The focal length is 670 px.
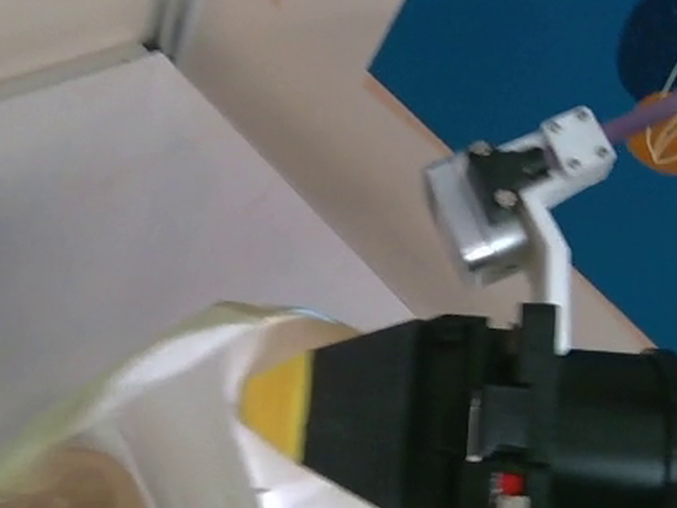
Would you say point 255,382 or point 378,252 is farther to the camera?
point 378,252

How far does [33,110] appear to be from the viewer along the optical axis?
2.027 ft

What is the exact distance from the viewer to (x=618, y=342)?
586mm

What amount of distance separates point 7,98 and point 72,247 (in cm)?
18.3

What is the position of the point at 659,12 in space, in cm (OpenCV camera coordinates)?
(21.2, -15.9, 47.7)

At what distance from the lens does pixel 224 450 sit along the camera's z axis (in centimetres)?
23.3

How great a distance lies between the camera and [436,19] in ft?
1.88

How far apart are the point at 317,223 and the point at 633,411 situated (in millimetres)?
498

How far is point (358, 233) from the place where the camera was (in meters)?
0.72

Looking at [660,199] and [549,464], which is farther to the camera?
[660,199]

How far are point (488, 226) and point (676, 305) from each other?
1.278ft

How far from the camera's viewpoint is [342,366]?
211mm

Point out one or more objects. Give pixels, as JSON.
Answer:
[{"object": "paper bag", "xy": [183, 406]}]

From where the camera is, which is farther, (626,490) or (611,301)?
(611,301)

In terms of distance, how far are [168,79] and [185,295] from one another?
0.27 meters

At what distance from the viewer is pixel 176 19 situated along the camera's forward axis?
0.74m

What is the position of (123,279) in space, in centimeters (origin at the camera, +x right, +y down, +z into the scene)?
(-18.0, 2.1, 54.9)

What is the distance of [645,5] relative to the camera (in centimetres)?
48.0
